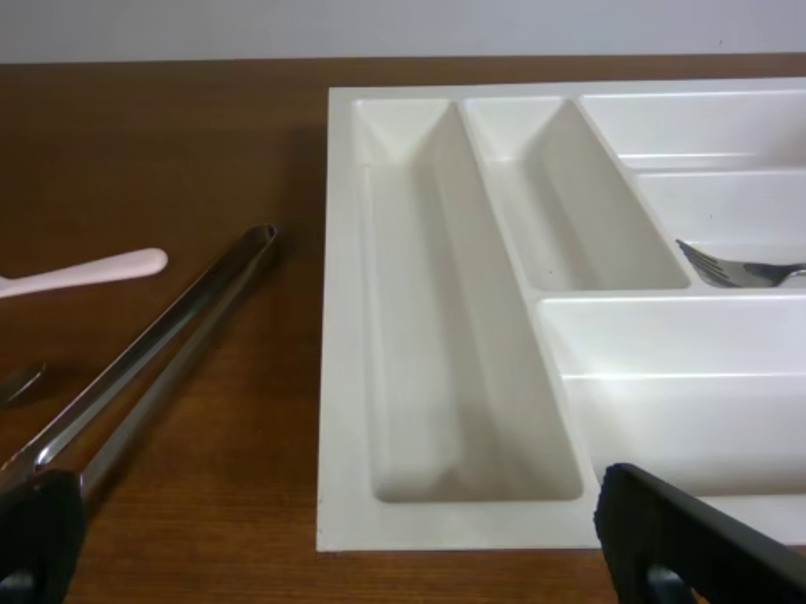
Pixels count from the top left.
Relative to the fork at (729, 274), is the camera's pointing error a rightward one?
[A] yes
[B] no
B
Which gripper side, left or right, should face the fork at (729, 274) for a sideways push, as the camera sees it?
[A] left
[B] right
B
